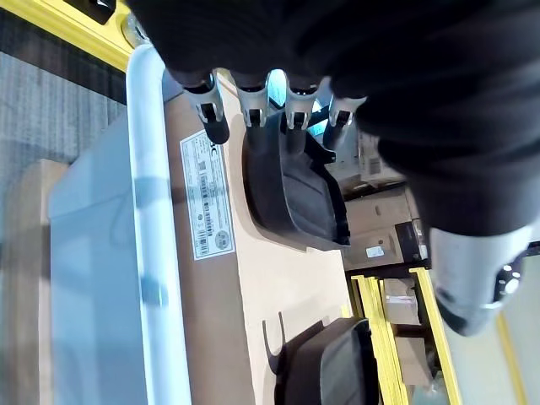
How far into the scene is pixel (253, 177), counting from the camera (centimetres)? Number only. 23.8
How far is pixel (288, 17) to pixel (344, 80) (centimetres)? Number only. 2.0
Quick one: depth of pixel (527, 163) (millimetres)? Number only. 62
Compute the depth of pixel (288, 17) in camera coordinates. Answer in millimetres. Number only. 61
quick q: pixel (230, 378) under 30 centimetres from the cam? yes
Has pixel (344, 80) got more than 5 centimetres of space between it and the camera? yes
